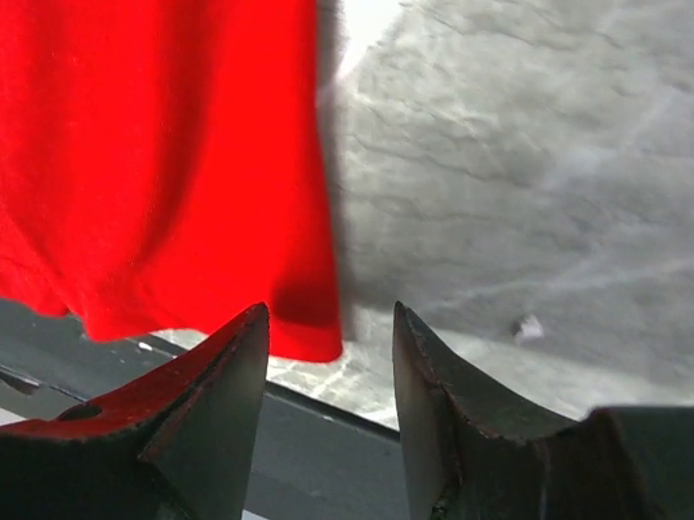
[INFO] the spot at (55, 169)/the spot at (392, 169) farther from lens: the spot at (55, 169)
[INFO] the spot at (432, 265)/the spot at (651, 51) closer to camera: the spot at (651, 51)
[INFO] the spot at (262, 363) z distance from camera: 0.141 m
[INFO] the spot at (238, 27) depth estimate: 0.110 m
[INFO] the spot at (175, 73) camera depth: 0.119 m
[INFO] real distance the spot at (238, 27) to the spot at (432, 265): 0.074 m
